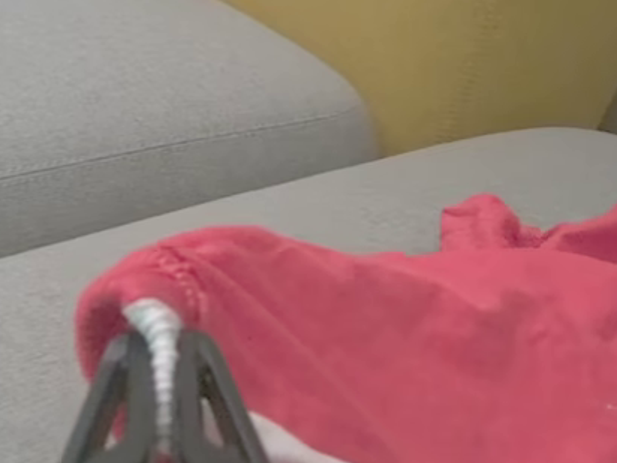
Which is farther out, the spot at 423,396 or the spot at 38,424?
The spot at 38,424.
Which is farther out, the garment at 547,385 or the spot at 244,47?
The spot at 244,47.
Which is farther out, the spot at 270,39 or the spot at 87,86?
The spot at 270,39.
Which is farther out, the spot at 181,436 or the spot at 556,96?
The spot at 556,96.
